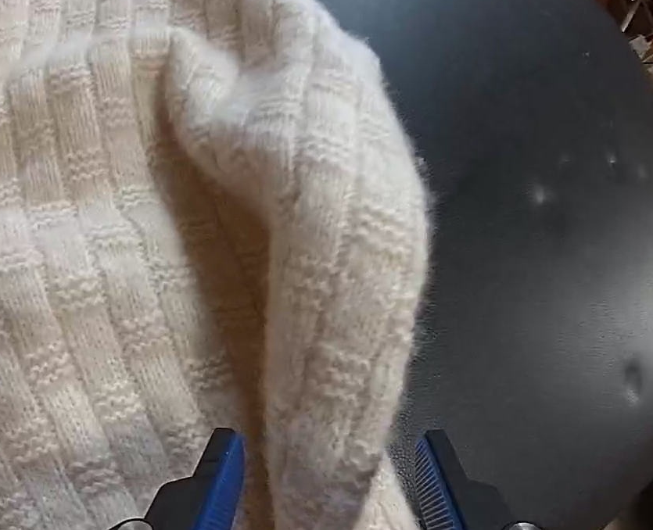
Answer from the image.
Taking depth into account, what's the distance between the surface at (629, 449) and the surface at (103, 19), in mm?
410 mm

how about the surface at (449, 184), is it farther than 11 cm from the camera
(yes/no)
Yes

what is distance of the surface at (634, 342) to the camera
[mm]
305 mm

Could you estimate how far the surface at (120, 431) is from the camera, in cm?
14.4 cm

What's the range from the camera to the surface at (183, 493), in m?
0.088 m

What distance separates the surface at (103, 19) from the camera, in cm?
19.8 cm

